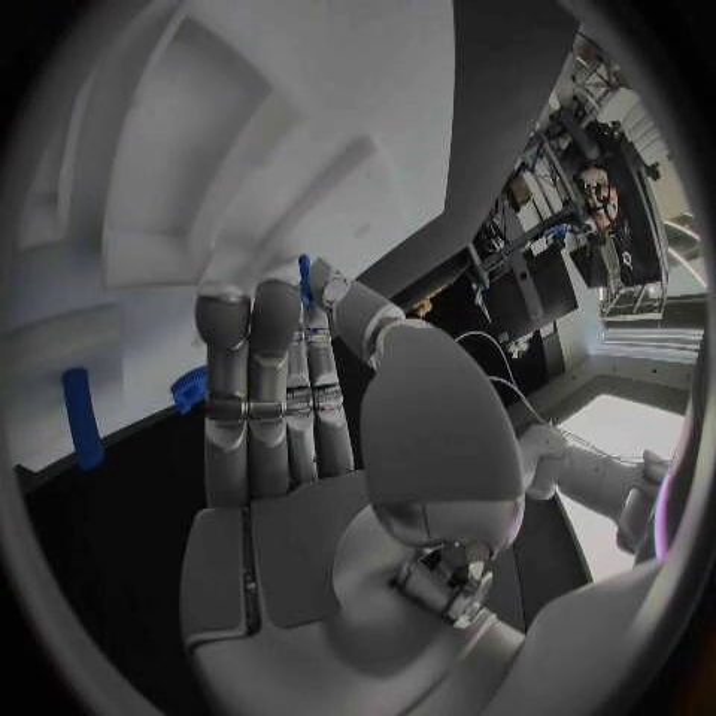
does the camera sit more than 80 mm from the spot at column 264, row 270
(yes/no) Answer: Yes
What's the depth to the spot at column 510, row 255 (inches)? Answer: About 30.5 in
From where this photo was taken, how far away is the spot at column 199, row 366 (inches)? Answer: About 7.1 in
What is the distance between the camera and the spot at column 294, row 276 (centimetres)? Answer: About 15.0 cm
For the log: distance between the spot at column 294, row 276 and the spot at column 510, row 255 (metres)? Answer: About 1.118 m
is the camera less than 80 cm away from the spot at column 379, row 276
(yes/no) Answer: Yes
